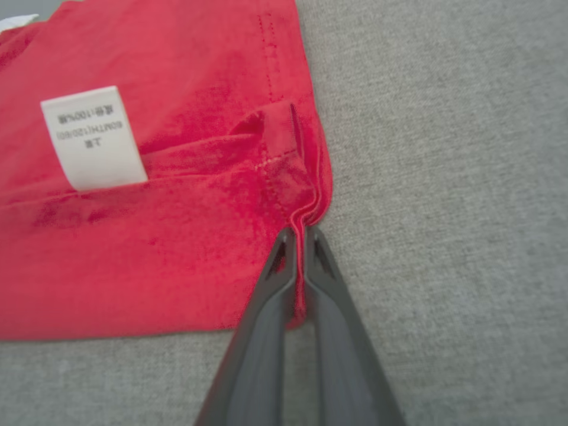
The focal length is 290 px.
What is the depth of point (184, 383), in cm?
8.8
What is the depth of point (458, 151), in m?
0.094
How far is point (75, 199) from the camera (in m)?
0.109
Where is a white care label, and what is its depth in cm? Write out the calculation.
Pixel: (91, 137)
Endpoints: (78, 93), (108, 187)
Size in the image = √((108 − 78)² + (187 − 93)²) = 99 px
Real size ≈ 3.2 cm
Distance from the camera = focal length × real size ÷ size in the image = 290 × 3.2 ÷ 99 = 9.4 cm
